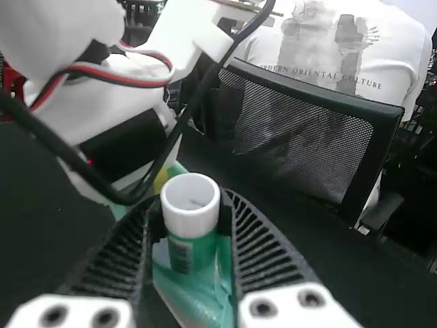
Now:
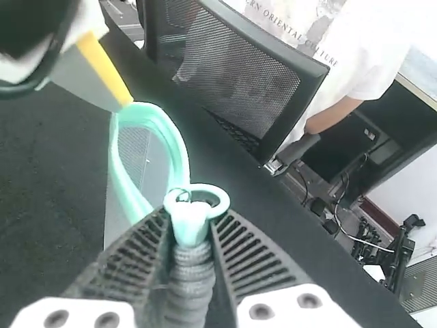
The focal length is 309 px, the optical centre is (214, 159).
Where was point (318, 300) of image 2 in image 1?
on the gripper
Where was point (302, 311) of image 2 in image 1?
on the gripper
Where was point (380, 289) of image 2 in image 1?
out of view
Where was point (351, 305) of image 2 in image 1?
out of view
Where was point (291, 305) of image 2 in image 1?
on the gripper
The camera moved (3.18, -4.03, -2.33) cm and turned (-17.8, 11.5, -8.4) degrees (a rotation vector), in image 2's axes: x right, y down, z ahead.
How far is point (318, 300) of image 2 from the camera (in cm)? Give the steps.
Match in image 1: it moves with the camera, so can't triangulate
Depth: about 7.8 cm
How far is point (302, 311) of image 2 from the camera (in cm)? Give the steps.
Match in image 1: it moves with the camera, so can't triangulate
Depth: about 7.4 cm
